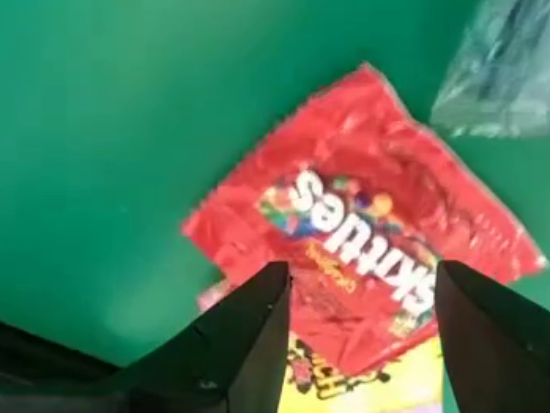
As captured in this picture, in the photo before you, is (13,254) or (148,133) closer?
(148,133)

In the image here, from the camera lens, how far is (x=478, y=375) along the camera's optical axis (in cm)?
8.1

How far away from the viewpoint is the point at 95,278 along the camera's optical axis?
0.180 meters

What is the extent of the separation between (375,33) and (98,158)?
90 mm

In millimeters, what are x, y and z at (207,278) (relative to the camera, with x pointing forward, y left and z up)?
(175, 23, -24)

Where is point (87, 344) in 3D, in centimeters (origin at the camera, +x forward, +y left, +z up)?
(19.3, 7.0, -5.1)

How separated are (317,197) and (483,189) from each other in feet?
0.155

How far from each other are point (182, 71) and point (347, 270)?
7.5 cm

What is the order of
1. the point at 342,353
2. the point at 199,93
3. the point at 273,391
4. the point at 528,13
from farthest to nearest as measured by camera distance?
the point at 342,353 > the point at 199,93 > the point at 528,13 > the point at 273,391

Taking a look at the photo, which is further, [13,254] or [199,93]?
[13,254]

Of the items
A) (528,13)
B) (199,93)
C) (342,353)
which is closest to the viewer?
(528,13)

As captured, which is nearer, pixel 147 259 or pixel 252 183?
pixel 252 183

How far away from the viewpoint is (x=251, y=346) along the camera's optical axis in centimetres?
7.0

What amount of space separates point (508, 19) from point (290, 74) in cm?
5.8

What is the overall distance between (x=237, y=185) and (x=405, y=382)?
0.304ft

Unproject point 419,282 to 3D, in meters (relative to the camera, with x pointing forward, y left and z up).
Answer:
(0.151, -0.043, -0.023)

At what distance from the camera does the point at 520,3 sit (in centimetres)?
12.4

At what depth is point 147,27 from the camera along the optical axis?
0.453 ft

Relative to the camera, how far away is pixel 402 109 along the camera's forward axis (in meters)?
0.136

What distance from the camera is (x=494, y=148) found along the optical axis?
143 millimetres

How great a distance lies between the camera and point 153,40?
0.140 metres

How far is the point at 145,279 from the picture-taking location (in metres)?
0.178

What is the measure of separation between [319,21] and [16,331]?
0.155 m
